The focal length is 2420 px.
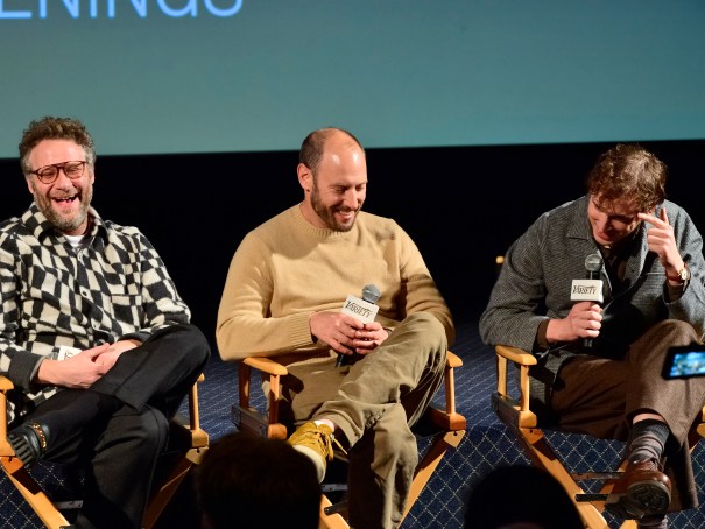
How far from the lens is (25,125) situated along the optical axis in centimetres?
997

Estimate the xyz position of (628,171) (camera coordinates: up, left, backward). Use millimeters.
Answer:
(259, -771, -6769)

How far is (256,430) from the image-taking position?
6.83 m

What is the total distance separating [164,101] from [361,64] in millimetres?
913

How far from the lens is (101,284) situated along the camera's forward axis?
277 inches

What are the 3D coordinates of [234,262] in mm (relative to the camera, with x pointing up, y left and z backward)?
(5, 349, -7188)

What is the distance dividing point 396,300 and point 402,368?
0.85 metres

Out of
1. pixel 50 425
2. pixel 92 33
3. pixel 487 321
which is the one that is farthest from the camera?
pixel 92 33

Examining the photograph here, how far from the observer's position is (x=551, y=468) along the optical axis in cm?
697

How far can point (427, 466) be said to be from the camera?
6977 mm

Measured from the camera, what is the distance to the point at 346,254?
7.29 m

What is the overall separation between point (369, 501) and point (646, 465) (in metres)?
0.74

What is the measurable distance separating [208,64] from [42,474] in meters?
3.37

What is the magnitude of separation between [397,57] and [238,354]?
12.8 ft

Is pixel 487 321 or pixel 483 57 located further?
pixel 483 57

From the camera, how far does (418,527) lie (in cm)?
779

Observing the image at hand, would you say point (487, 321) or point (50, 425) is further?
point (487, 321)

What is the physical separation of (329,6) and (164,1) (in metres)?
0.76

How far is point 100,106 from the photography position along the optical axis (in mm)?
10109

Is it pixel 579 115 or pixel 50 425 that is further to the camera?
pixel 579 115

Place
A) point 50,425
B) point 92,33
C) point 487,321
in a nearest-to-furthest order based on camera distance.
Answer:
point 50,425
point 487,321
point 92,33

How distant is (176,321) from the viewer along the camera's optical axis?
7119 mm

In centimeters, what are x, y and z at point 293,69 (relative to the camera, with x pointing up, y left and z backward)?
(84, 26, -1047)
